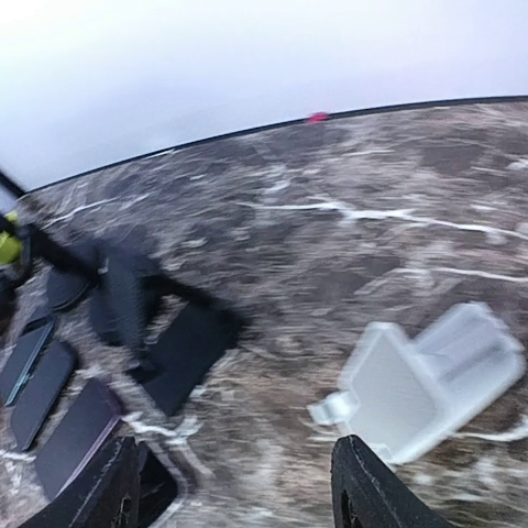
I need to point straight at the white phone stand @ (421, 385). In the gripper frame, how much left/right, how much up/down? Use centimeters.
right by 9.1 centimeters, then down by 3.5 centimeters

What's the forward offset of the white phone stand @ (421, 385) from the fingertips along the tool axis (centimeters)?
5.9 centimeters

